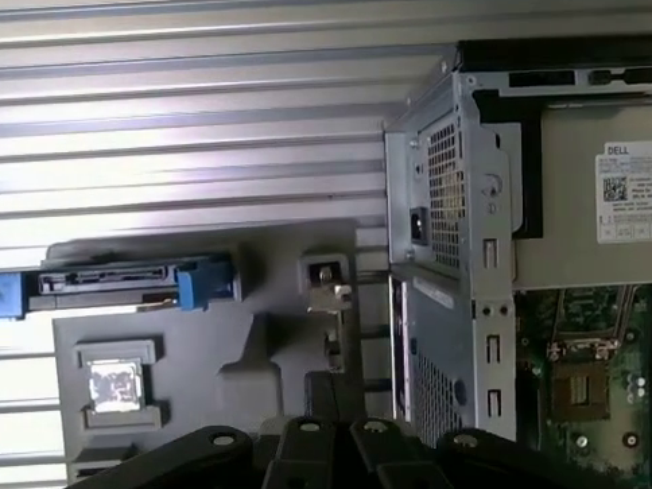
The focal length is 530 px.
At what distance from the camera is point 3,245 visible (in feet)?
1.19

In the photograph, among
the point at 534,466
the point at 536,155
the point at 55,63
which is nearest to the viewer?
the point at 534,466

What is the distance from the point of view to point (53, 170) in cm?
36.4

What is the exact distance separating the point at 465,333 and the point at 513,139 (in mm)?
80

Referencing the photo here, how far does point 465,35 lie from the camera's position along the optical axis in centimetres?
37.9

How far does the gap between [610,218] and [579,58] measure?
0.223ft

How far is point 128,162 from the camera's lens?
36.7 centimetres

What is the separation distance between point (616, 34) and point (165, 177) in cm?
33.4

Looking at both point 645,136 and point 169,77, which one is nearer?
point 645,136

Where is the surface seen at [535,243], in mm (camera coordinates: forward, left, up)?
(229, -88, 1)

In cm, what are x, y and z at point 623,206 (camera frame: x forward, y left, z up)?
(23.2, -12.6, 1.6)

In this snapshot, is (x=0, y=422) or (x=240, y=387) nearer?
(x=240, y=387)

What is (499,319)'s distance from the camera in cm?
21.4

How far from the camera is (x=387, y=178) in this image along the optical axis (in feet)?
1.22

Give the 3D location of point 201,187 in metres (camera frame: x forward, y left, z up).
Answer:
(0.371, 0.088, 0.040)

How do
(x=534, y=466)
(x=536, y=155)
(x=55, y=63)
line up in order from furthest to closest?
(x=55, y=63) → (x=536, y=155) → (x=534, y=466)

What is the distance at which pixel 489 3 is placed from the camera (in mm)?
378

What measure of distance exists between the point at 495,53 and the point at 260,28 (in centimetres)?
20.6

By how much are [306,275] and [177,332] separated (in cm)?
10.5

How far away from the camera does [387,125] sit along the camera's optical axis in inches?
14.12

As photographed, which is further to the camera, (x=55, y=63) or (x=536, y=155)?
(x=55, y=63)

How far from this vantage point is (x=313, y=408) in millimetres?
139

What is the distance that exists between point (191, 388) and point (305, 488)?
0.987ft
